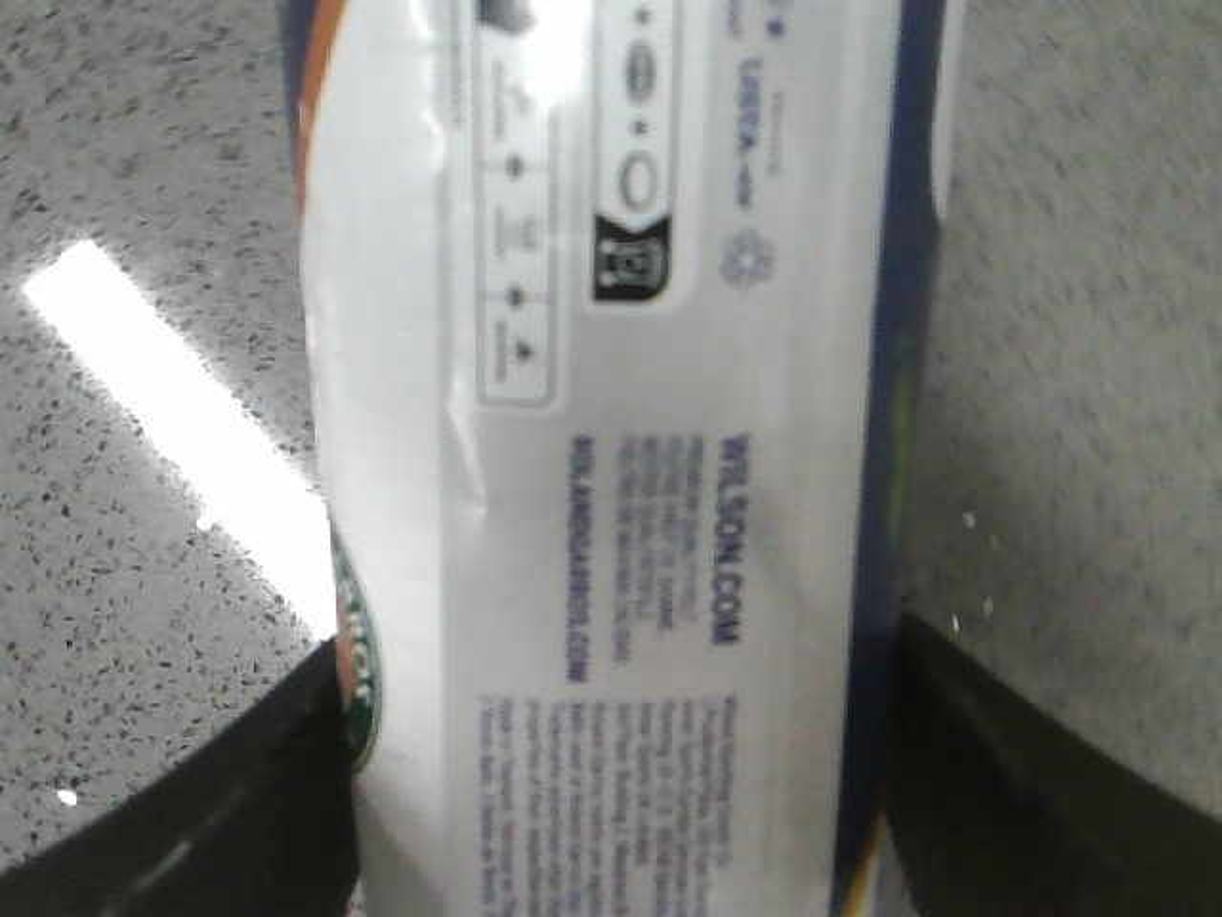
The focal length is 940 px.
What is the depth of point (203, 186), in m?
0.233
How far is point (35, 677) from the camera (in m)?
0.229
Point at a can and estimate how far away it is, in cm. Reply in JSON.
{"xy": [611, 383], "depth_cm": 7.2}
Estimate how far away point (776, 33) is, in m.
0.070
